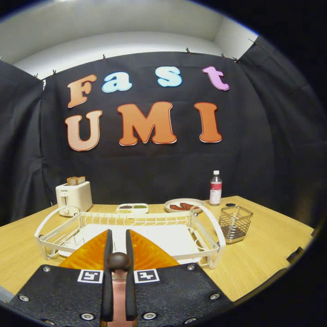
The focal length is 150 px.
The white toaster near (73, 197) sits 0.531 m from the camera.
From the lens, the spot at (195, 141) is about 0.912 m away.
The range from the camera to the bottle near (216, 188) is 0.715 m.
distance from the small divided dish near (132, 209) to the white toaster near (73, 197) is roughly 0.296 m
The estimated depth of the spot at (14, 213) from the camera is 0.530 m.
